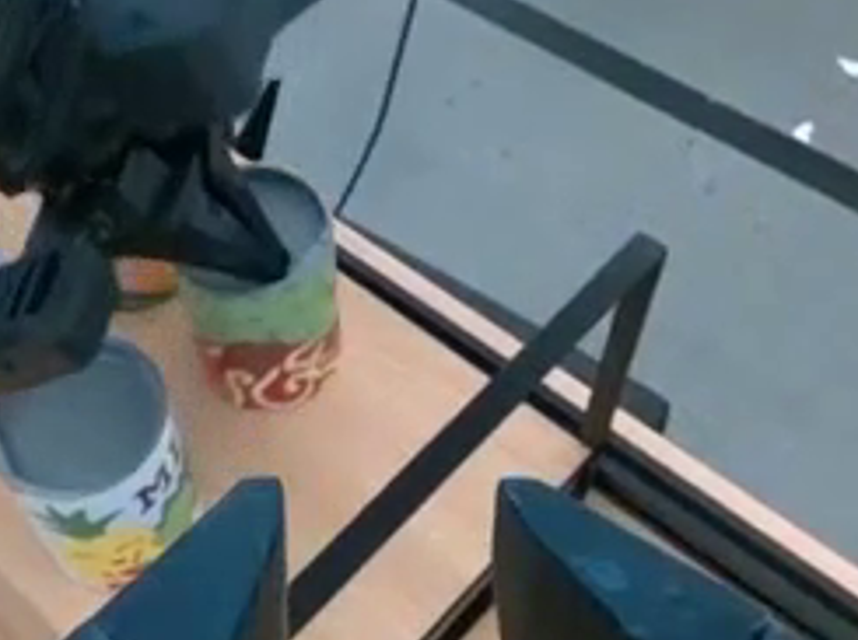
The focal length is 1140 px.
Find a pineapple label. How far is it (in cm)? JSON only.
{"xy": [82, 435], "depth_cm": 39.3}
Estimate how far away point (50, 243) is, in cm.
34.7
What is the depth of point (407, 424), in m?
0.472
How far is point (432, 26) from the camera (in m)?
1.937
